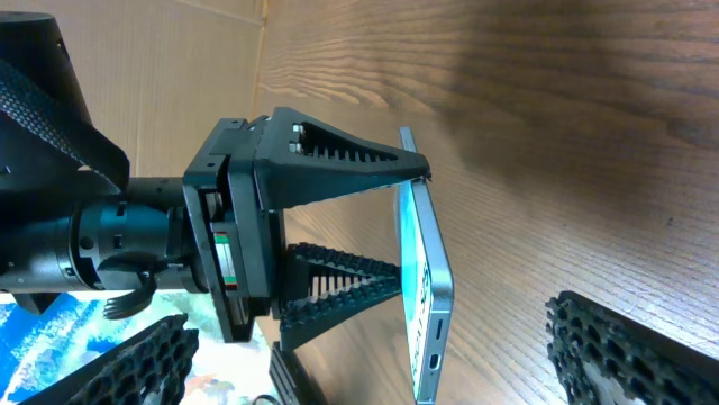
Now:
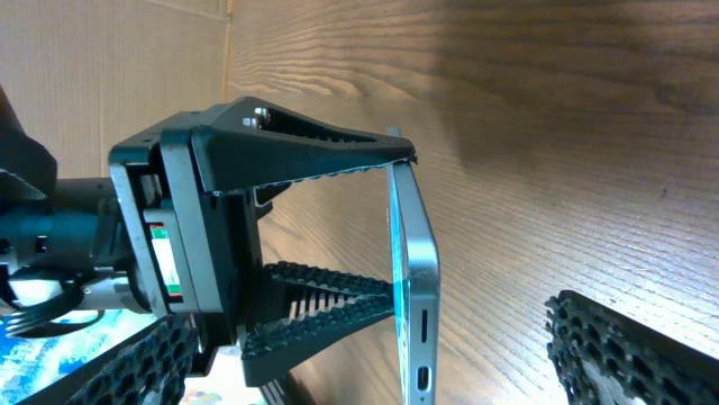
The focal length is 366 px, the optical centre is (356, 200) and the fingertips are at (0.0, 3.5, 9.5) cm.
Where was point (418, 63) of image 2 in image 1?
[444, 80]
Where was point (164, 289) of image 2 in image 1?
[222, 280]
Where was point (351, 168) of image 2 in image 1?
[376, 186]
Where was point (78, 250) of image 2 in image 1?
[149, 246]
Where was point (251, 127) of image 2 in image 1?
[297, 154]
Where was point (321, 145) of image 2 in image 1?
[353, 169]
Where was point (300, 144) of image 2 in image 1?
[338, 170]
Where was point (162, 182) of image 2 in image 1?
[224, 199]
